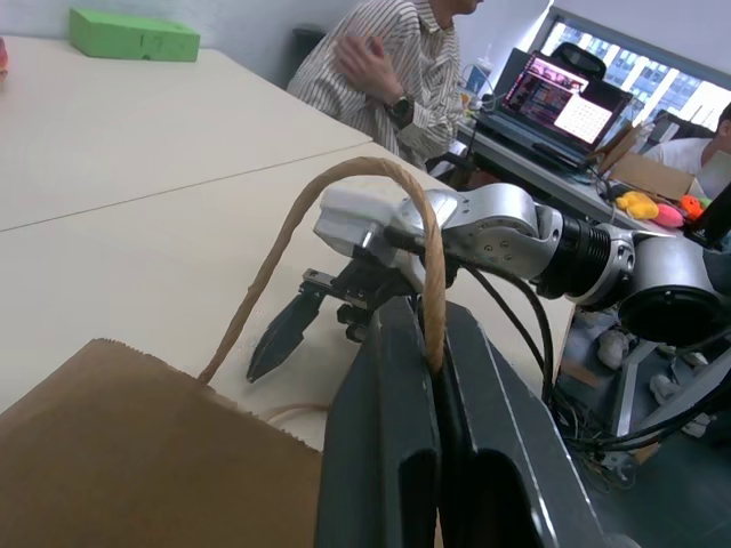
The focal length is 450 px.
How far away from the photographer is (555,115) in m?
1.05

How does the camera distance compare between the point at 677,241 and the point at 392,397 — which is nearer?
the point at 392,397

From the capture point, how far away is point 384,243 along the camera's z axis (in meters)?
0.26

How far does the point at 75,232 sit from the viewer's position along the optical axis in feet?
1.11

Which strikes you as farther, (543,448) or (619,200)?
(619,200)

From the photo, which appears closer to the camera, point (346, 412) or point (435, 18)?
point (346, 412)

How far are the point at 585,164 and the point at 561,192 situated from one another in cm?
9.7

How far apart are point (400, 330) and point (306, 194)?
0.06 meters

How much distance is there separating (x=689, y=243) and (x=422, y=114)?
764 mm

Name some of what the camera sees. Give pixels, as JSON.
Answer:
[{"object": "cord handle", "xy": [282, 243]}]

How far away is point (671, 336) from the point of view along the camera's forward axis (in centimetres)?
31.7

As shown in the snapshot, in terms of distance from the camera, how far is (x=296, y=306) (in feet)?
0.96

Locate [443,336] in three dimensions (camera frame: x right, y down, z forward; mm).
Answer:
(12, 10, 72)

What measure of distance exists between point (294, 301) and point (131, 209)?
19.1 cm

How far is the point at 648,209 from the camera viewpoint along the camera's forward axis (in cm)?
100.8

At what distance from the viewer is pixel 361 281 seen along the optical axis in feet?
0.93

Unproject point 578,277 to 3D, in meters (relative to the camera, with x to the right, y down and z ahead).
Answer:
(0.150, 0.003, 0.319)

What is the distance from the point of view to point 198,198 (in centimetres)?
43.4
